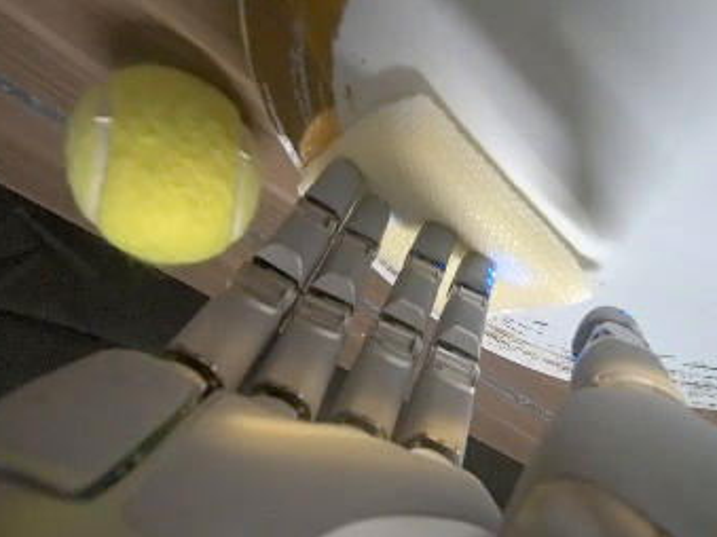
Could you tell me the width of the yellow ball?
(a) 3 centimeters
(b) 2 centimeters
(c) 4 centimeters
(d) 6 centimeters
(d)
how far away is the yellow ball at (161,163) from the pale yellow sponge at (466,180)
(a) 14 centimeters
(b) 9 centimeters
(b)
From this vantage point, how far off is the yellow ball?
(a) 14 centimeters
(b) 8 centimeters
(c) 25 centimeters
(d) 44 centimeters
(a)
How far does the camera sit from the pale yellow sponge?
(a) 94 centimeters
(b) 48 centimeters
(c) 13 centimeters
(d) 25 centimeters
(c)
